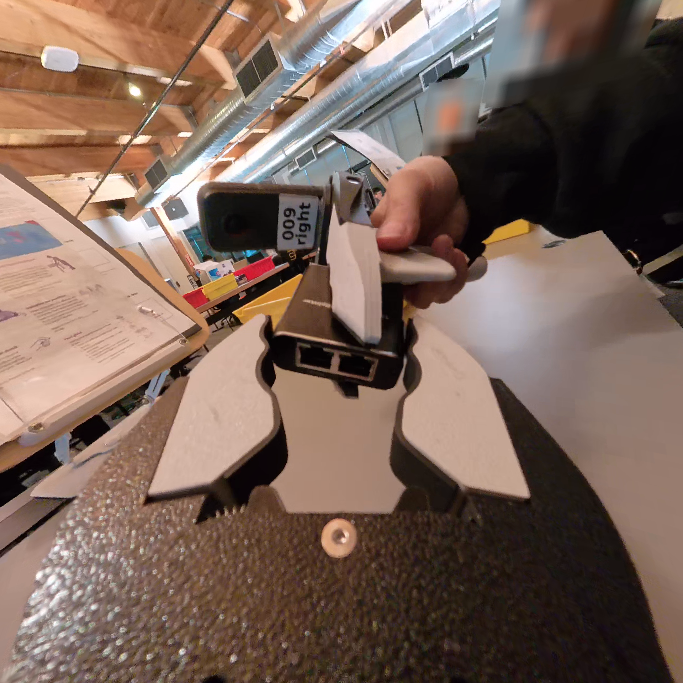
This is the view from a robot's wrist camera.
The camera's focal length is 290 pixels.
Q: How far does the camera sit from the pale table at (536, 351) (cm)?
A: Approx. 26.6 cm
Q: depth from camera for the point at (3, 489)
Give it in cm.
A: Approx. 130.8 cm
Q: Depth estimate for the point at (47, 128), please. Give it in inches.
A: Approx. 130.3 in
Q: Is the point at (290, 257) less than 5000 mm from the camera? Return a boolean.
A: True
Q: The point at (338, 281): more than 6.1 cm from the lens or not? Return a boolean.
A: True
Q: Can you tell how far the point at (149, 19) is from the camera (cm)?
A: Approx. 298.9 cm
